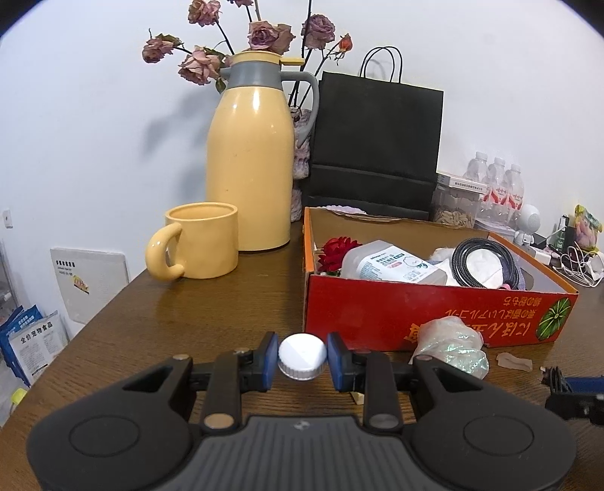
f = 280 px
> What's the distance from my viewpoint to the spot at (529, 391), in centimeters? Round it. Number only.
17
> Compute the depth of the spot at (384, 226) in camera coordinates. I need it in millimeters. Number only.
409
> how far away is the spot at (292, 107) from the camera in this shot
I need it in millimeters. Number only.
461
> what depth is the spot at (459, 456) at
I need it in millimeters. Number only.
43
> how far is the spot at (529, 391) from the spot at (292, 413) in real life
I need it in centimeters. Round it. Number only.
21
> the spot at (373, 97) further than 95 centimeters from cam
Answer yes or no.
no
